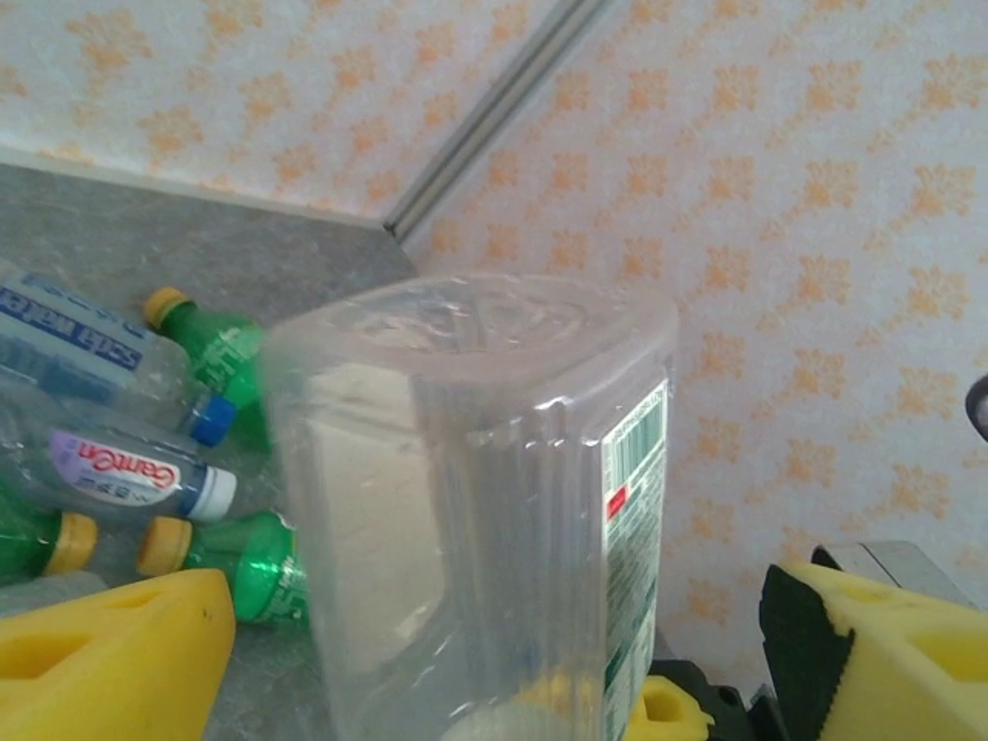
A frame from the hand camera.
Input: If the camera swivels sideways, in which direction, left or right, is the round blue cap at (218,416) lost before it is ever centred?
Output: Right
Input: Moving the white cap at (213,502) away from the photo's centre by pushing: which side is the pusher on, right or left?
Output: Right
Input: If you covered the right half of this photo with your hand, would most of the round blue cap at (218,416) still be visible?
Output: Yes
